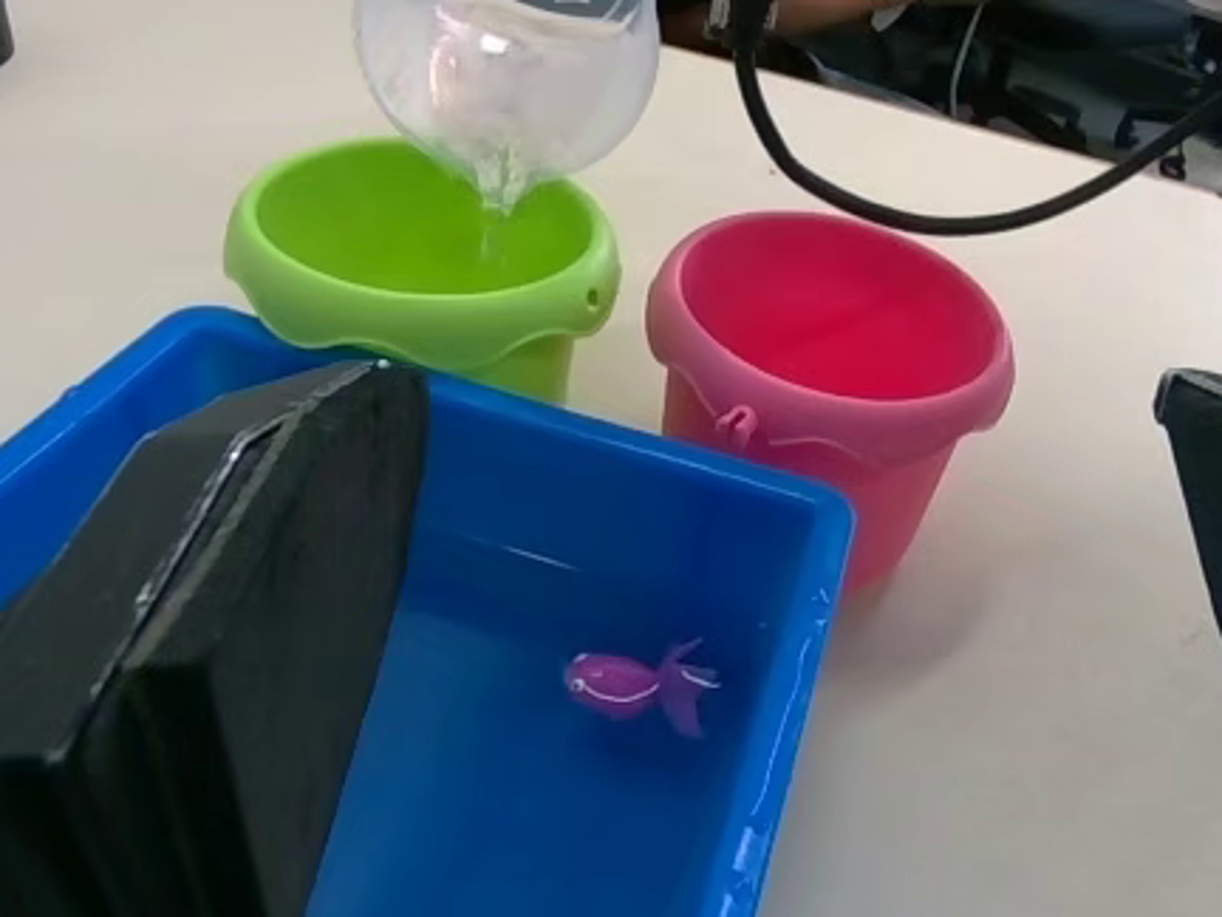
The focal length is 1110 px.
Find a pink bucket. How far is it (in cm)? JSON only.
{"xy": [830, 358], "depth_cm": 40.0}
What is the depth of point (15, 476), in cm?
25.4
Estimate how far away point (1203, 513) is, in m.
0.094
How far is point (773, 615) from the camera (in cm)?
30.8
